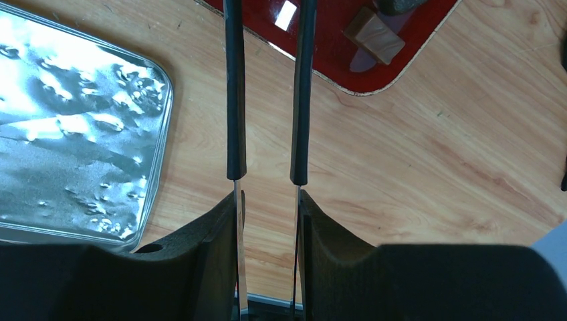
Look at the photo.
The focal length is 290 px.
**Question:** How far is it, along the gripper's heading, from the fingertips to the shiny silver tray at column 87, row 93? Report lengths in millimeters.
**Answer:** ~76 millimeters

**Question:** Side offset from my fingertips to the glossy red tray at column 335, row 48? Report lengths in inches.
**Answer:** right by 1.7 inches

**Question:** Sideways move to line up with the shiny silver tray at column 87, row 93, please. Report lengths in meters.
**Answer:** left by 0.125 meters

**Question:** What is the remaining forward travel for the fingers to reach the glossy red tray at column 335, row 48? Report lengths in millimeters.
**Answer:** ~106 millimeters

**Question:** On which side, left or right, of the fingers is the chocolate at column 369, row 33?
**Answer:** right

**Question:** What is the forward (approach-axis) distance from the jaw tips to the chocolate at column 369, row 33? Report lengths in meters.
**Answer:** ~0.097 meters

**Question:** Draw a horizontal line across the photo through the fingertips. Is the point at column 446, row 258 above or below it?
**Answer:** below

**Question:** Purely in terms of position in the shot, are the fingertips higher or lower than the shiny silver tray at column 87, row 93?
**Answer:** lower

